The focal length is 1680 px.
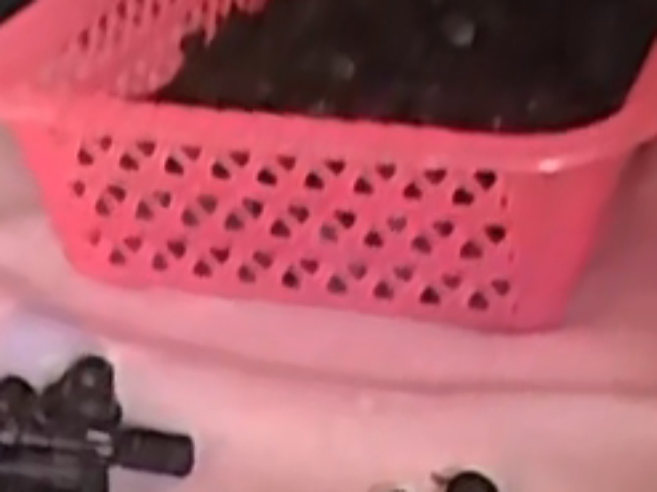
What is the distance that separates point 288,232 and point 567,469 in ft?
0.384

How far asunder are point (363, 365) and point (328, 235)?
0.039m

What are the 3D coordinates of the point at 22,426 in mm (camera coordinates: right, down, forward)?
(-82, 48, 448)

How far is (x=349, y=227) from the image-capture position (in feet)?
1.568

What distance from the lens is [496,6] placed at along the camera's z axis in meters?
0.597

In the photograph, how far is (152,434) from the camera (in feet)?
1.478

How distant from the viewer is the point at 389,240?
477 millimetres

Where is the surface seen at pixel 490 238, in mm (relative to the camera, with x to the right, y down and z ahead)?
(45, -2, 463)

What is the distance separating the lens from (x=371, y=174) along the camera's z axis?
457 millimetres

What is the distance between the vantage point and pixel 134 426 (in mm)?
458

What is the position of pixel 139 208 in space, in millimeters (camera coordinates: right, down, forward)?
(-56, -11, 501)

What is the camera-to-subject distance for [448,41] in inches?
22.37

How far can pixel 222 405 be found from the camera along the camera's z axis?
46.4cm

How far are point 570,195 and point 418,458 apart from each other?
80 millimetres

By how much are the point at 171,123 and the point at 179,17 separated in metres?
0.158

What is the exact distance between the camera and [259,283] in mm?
507
